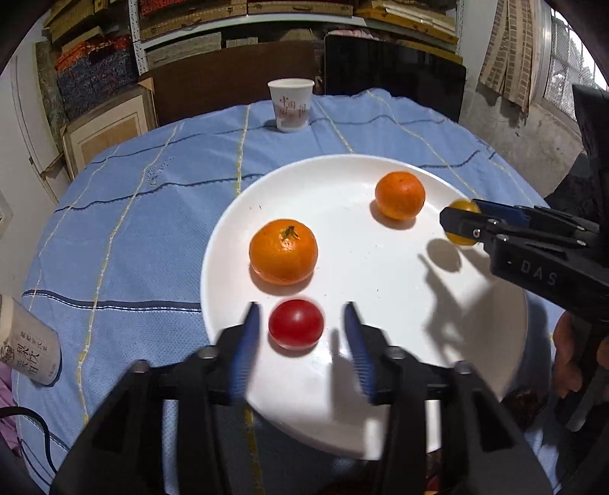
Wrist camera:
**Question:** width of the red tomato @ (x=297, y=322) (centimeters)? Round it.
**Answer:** about 3 centimetres

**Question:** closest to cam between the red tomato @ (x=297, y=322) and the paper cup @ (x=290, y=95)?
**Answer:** the red tomato

